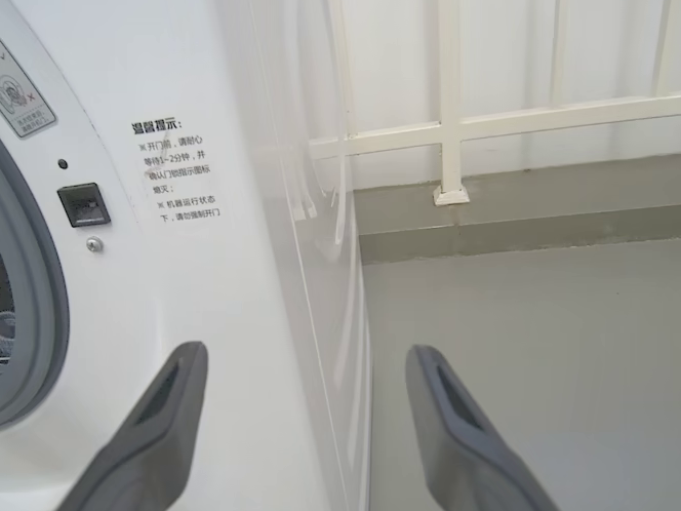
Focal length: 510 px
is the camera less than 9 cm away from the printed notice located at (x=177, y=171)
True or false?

False

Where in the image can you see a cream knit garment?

This image doesn't seem to have a cream knit garment in it.

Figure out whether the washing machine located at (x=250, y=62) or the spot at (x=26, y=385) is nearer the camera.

The washing machine located at (x=250, y=62), by the look of it.

